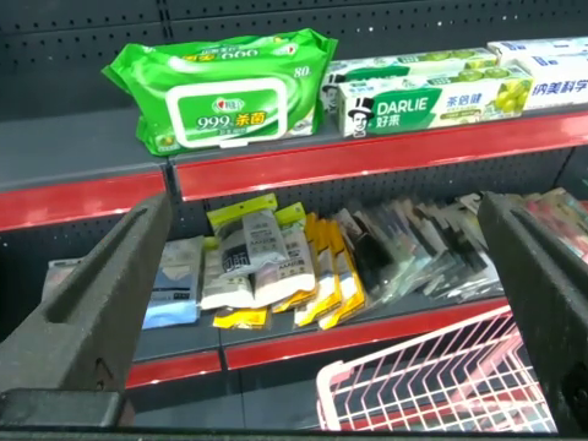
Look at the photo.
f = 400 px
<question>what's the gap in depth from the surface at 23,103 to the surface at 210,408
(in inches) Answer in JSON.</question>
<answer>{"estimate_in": 19.7}</answer>
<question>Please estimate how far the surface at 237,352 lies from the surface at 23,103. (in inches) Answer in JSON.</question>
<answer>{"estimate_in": 19.6}</answer>
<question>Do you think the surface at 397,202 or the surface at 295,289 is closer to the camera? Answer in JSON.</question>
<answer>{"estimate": "surface at 295,289"}</answer>
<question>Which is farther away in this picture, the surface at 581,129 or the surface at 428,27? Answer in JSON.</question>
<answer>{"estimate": "surface at 428,27"}</answer>
